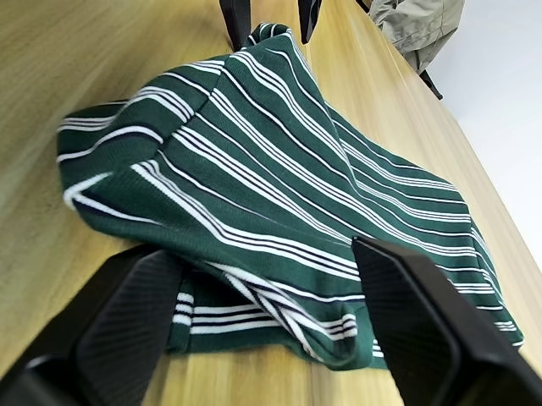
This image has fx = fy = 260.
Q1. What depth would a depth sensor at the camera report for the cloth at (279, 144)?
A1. Looking through the camera, the cloth at (279, 144) is about 16.2 centimeters away.

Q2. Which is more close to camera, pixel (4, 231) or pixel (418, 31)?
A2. Out of pixel (4, 231) and pixel (418, 31), closest to the camera is pixel (4, 231).

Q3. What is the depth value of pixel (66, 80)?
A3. In this image, the depth of pixel (66, 80) is roughly 10.8 centimeters.

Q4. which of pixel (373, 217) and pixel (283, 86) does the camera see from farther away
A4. Depth comparison of pixel (373, 217) and pixel (283, 86): the farther is pixel (373, 217).

